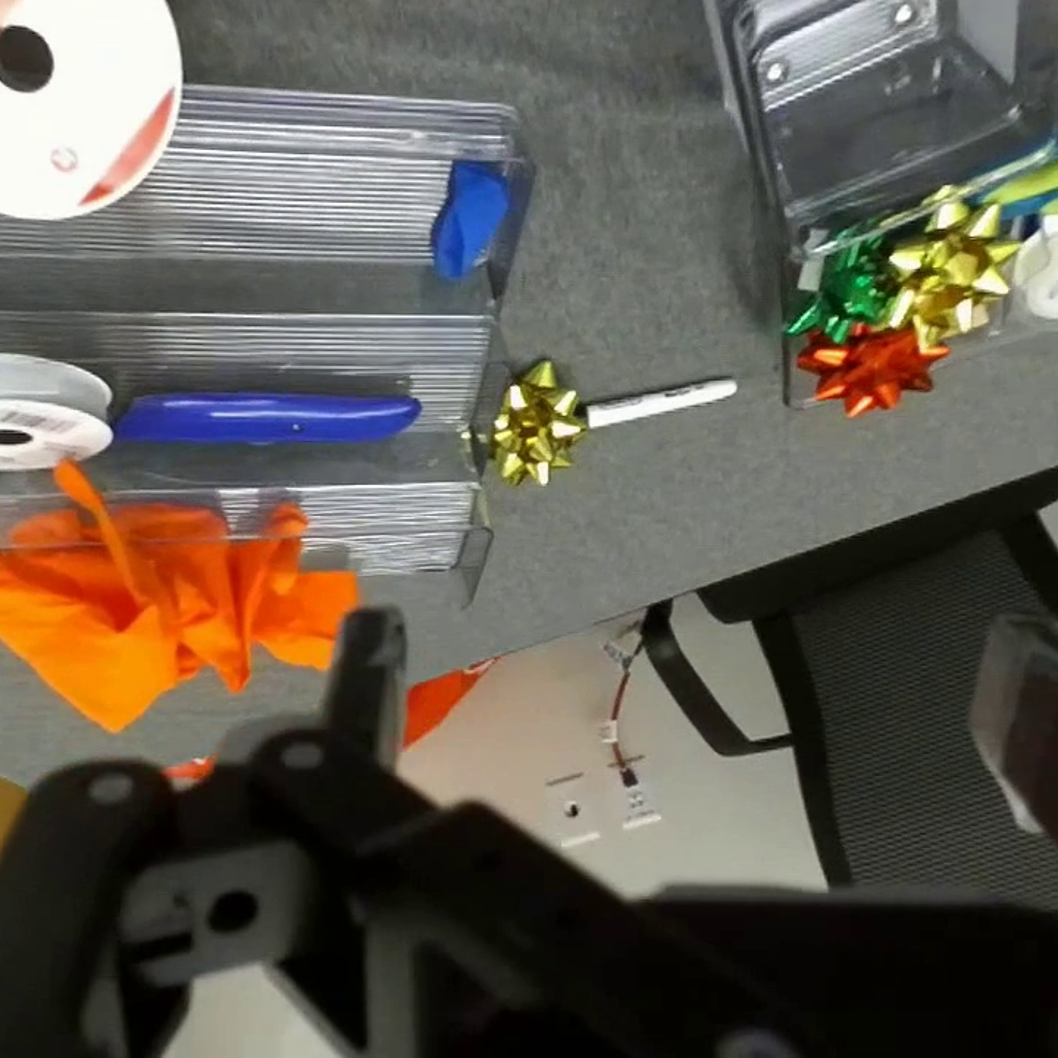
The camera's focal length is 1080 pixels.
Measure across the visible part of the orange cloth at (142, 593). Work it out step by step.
Physical size ~ 11.4 cm
Opposite edges: (117, 730), (159, 505)
Apparent size = sqrt((159 - 117)**2 + (730 - 505)**2) = 229 px
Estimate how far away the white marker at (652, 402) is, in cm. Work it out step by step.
Physical size ~ 9.0 cm
Opposite edges: (585, 418), (737, 384)
Apparent size = sqrt((737 - 585)**2 + (418 - 384)**2) = 156 px
Depth = focal length * physical size / apparent size = 1080 * 9.0 / 156 = 62.3 cm
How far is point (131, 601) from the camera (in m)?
0.484
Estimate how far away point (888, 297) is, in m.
0.489
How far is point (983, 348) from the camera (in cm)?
59.8
